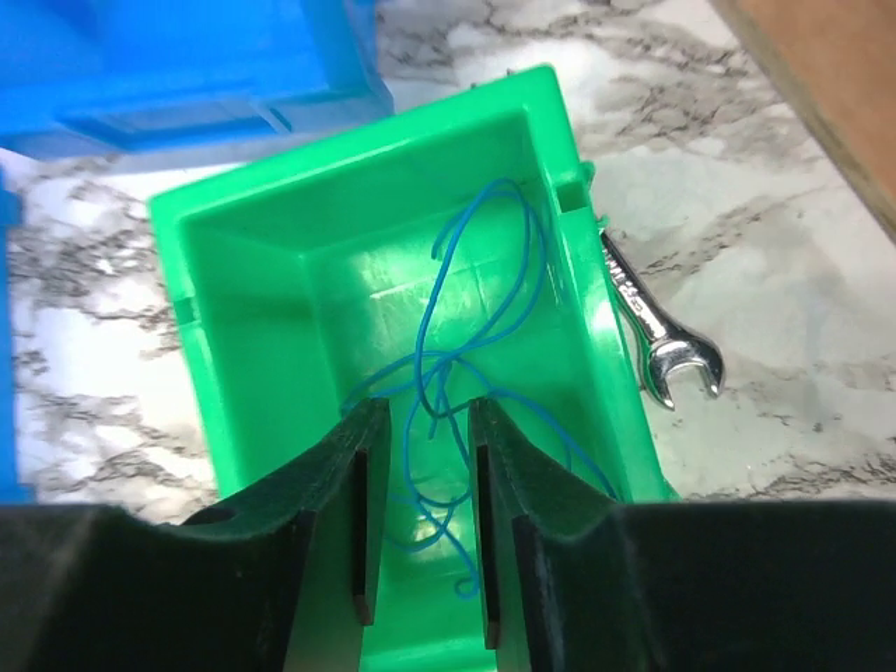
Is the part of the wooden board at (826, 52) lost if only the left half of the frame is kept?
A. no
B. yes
B. yes

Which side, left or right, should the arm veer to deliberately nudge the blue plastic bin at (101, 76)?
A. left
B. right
A. left

